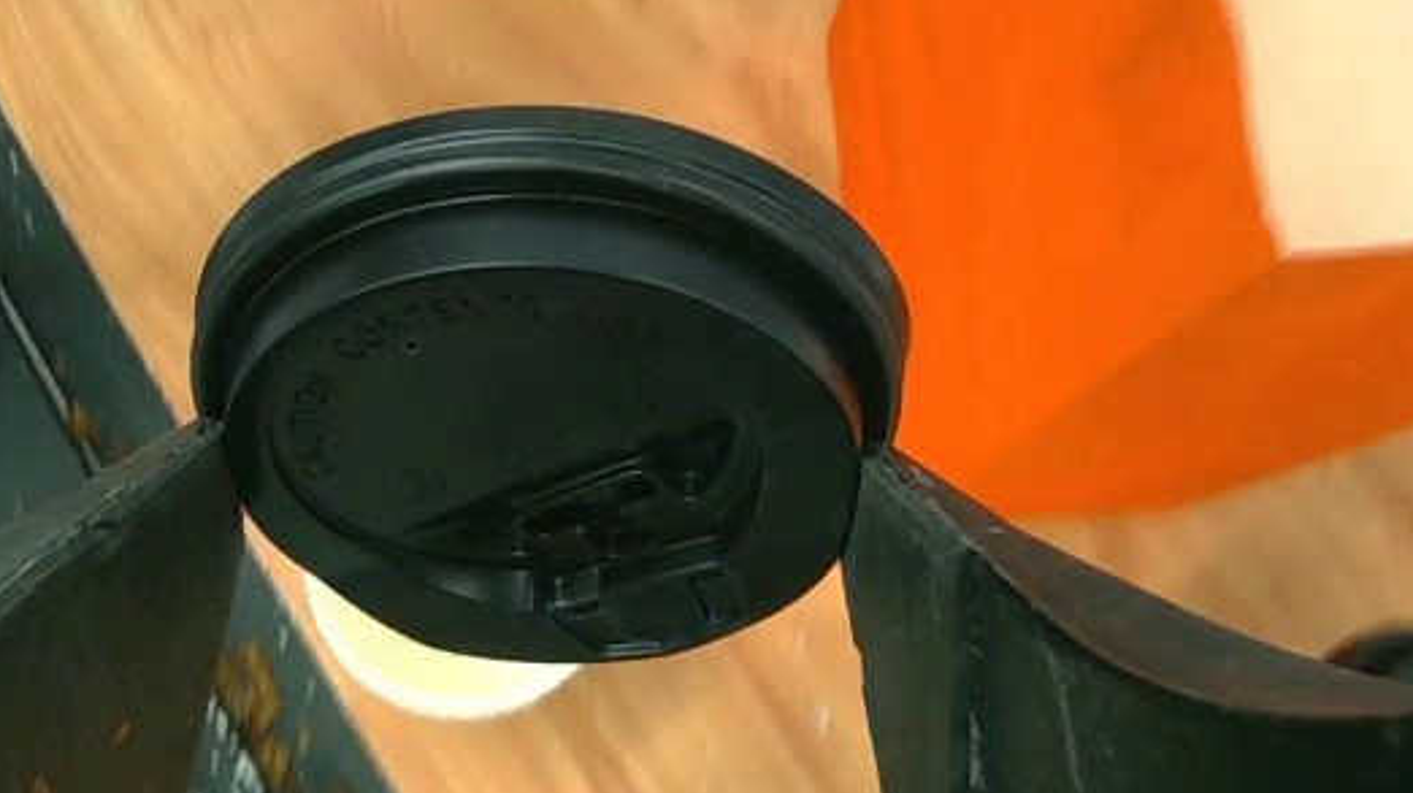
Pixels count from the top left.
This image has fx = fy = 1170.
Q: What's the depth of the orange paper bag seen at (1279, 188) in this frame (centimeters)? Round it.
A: 18 cm
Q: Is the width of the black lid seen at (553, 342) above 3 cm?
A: yep
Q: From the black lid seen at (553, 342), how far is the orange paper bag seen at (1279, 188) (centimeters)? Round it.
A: 13 cm
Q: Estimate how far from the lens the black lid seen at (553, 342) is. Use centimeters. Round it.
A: 12 cm
